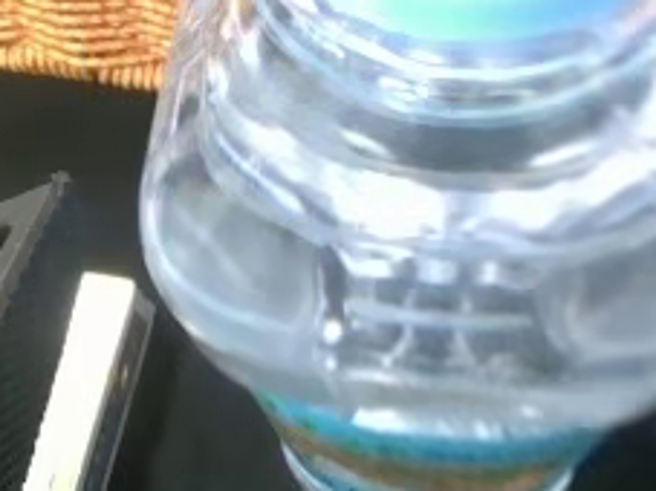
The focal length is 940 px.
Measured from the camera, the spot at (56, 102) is 240 mm away.
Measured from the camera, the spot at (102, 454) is 197 mm away.
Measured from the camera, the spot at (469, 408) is 84 mm away.
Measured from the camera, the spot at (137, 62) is 230 mm away.
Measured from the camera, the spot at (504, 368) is 80 mm away.
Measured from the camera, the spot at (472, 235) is 74 mm away.
